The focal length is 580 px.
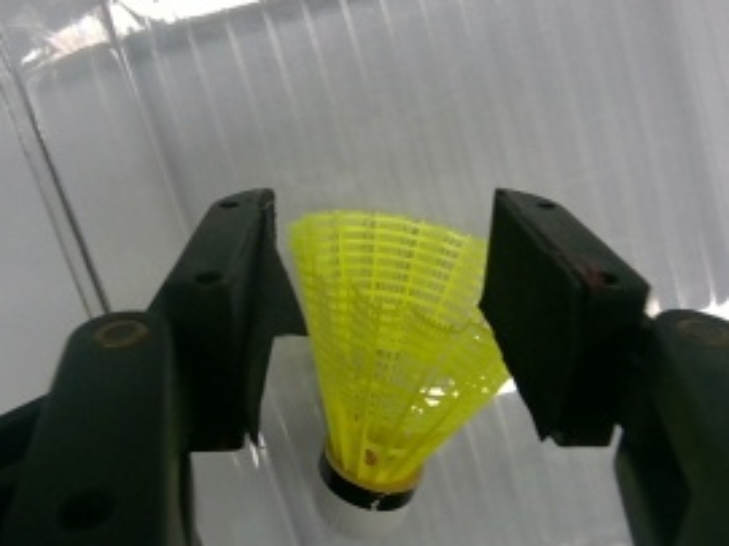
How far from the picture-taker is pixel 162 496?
52 millimetres

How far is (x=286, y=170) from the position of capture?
16.0cm

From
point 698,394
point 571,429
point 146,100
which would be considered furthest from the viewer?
point 146,100

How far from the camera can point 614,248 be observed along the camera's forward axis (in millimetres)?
173

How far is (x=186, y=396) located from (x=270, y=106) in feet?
0.34

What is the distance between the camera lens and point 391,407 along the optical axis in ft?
0.44

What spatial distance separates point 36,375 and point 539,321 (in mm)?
136

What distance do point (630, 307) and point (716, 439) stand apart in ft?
0.07

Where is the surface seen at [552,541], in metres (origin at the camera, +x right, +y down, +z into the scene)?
(0.058, 0.084, 0.181)

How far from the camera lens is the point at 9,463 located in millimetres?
66

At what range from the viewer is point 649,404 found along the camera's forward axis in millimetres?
77

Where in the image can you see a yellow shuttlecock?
[388, 342]

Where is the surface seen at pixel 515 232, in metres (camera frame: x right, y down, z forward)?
(0.027, -0.007, 0.104)

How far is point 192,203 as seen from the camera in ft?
0.52

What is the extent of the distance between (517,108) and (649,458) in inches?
4.49

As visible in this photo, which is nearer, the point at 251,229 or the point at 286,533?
the point at 251,229

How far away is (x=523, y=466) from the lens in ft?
0.58

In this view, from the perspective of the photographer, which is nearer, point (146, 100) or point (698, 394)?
point (698, 394)
